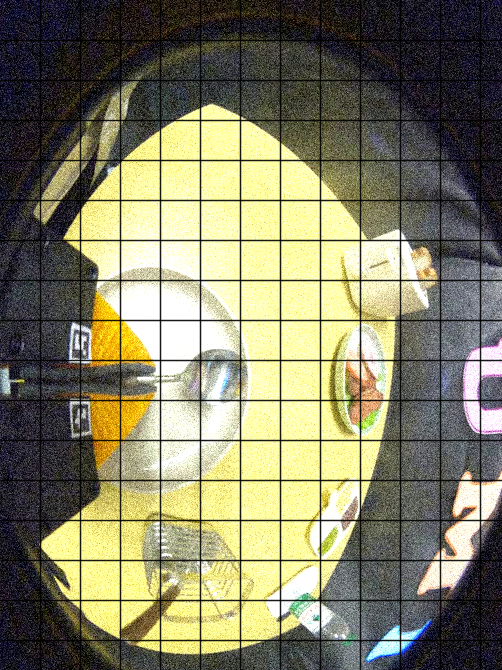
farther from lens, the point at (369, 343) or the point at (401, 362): point at (401, 362)
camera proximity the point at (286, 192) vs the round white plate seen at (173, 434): round white plate seen at (173, 434)
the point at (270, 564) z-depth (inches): 8.7
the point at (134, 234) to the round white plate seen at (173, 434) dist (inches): 9.0
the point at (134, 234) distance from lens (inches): 8.5
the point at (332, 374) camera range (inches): 13.9
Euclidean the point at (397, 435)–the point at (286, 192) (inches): 26.0
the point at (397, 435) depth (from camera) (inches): 18.1
